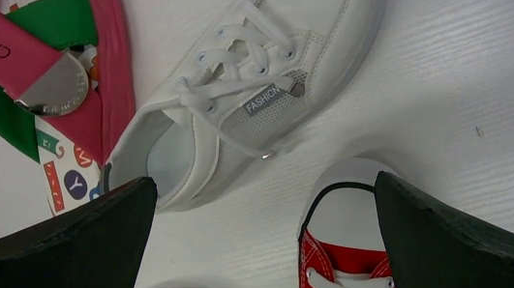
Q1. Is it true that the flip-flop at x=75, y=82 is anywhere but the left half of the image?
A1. no

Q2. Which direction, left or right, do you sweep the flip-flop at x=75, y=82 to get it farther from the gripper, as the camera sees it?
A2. left

